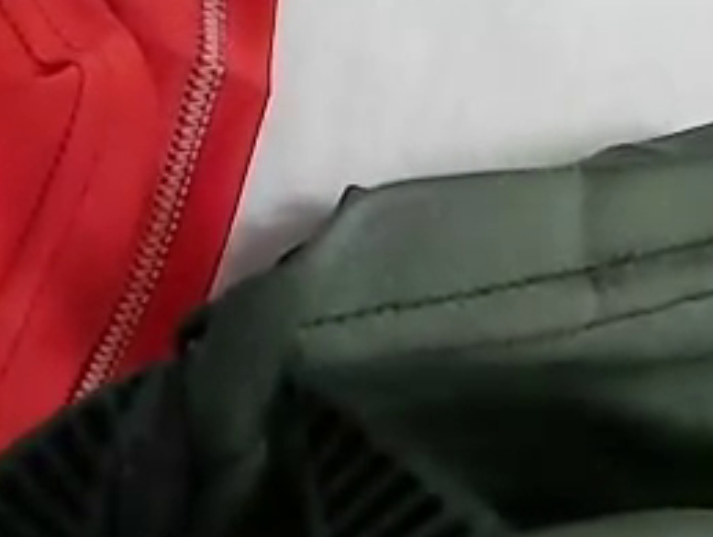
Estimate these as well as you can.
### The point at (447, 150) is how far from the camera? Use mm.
The point at (447, 150) sits about 257 millimetres away.

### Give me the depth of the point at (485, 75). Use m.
Depth: 0.257 metres.

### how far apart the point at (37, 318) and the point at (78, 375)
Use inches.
That's roughly 0.7 inches.

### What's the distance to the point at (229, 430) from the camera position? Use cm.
About 12.9 centimetres.

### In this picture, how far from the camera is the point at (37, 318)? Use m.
Its depth is about 0.211 metres.

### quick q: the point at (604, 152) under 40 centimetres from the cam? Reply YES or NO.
YES

